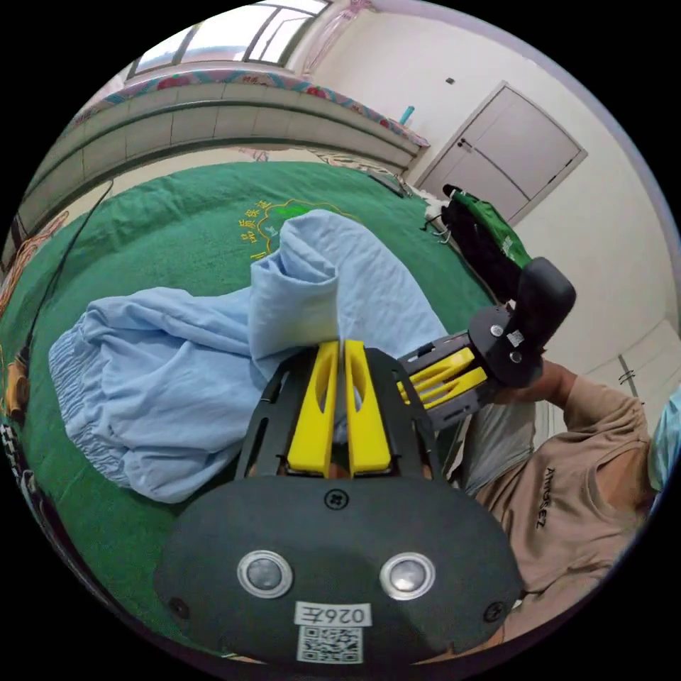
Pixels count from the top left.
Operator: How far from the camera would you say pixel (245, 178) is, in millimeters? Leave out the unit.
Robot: 361
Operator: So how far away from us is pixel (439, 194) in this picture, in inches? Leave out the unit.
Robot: 78.9
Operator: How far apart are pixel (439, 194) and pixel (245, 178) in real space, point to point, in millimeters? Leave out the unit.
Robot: 2753
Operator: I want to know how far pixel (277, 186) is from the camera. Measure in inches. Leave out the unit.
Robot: 15.9
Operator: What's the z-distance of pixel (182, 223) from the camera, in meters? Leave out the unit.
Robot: 0.263
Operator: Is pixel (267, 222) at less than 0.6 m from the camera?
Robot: Yes.
